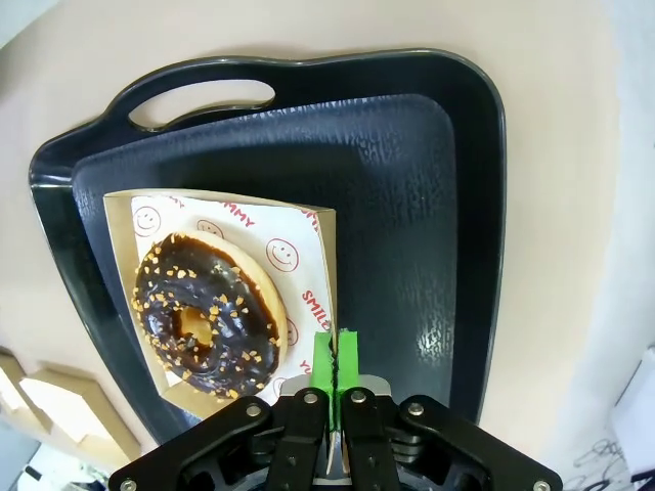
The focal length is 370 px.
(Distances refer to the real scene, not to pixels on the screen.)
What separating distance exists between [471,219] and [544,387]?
159mm

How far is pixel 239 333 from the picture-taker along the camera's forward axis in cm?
15.0

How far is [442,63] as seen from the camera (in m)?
0.136

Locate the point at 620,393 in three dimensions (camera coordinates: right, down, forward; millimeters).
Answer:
(1328, 643, 1256)

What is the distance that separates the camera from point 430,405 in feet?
0.314

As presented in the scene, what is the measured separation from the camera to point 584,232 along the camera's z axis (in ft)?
0.589

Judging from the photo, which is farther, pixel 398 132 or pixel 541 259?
pixel 541 259

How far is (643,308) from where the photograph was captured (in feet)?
3.312

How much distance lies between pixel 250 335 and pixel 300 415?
64 millimetres

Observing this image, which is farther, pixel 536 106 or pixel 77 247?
pixel 77 247

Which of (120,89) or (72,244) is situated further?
(72,244)

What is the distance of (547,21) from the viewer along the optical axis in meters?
0.133

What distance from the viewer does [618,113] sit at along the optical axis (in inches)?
5.73

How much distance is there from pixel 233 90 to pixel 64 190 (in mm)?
151

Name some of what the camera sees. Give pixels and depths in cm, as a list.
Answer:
- chocolate donut [244,308]: 14.6 cm
- box [294,253]: 14.8 cm

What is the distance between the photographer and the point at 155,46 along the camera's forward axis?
0.544ft

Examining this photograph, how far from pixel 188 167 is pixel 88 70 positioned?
9.9cm

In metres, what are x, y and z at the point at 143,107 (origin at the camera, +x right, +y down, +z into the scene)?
(-0.102, -0.079, 0.173)
